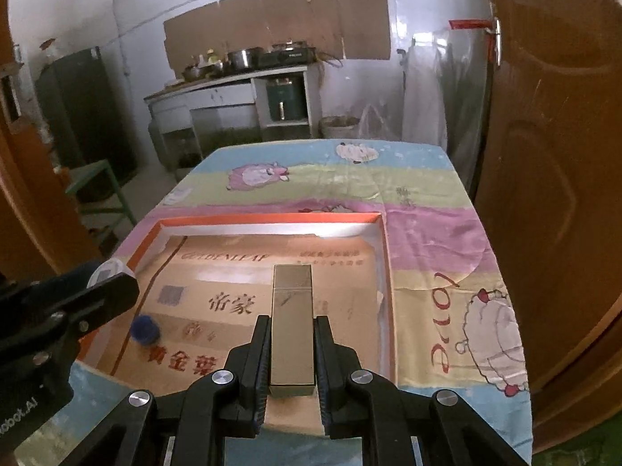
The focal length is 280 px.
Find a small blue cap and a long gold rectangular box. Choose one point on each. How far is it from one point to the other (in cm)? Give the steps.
Small blue cap: at (144, 329), depth ≈ 23.9 cm
Long gold rectangular box: at (292, 326), depth ≈ 11.0 cm
Gap in the image plane ≈ 15.5 cm
Depth gap = 23.9 − 11.0 = 12.9 cm
Total distance = √(gap in the image plane² + depth gap²) = √(15.5² + 12.9²) = 20.2 cm
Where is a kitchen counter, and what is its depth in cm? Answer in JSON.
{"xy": [228, 85], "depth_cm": 144.8}
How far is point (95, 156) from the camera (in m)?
2.00
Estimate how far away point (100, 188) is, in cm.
203.2
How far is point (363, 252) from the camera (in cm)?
29.5
